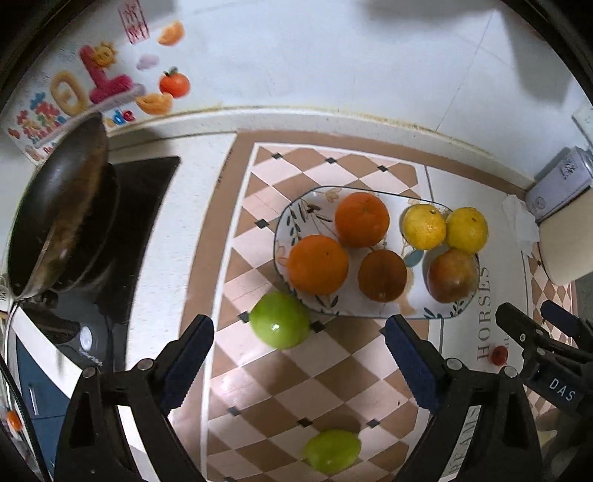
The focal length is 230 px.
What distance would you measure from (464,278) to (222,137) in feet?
1.379

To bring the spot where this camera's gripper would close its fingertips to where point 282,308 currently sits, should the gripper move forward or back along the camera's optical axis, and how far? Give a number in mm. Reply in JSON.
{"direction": "forward", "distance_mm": 81}

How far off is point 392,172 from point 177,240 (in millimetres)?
339

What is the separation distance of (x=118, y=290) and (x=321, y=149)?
0.385 metres

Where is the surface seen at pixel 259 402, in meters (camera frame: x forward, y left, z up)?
(0.219, 0.045, -0.174)

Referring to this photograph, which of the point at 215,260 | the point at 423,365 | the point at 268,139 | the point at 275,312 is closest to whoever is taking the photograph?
the point at 423,365

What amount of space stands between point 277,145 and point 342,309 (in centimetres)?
27.0

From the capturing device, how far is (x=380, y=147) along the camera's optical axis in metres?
0.341

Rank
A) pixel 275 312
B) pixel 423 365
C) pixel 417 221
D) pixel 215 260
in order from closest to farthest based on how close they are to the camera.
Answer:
pixel 423 365 → pixel 275 312 → pixel 417 221 → pixel 215 260

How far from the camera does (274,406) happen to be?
21.8 cm

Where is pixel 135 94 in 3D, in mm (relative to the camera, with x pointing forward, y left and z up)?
(258, 296, 285)

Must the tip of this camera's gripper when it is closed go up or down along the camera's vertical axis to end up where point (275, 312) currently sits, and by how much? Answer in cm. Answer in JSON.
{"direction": "down", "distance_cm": 2.3}

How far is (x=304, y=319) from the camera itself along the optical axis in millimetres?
217

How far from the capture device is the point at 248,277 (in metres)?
0.270

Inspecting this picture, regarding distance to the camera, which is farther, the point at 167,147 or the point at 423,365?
the point at 167,147

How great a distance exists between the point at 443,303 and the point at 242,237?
272mm

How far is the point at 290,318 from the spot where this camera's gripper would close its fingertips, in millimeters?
84

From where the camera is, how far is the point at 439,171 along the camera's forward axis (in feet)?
1.081

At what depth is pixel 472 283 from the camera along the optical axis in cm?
20.0

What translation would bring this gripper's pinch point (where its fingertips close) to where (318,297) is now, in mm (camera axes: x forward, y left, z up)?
(115, -22, -15)

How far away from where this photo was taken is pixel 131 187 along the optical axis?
317mm

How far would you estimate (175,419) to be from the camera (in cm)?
20.4

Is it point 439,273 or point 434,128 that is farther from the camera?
point 434,128

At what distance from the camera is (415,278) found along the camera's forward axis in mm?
260

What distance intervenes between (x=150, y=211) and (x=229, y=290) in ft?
0.620

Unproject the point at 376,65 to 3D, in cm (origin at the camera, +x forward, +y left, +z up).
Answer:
(21.9, -10.6, 25.4)

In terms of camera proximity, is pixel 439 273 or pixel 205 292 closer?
pixel 439 273
